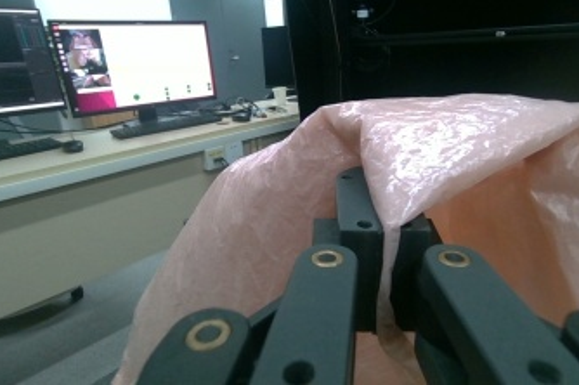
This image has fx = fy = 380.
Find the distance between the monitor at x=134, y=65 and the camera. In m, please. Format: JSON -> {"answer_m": 1.530}
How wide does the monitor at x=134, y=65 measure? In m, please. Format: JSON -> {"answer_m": 0.352}
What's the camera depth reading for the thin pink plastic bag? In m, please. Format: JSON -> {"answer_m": 0.104}
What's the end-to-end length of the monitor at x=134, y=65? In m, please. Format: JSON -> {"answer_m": 0.598}
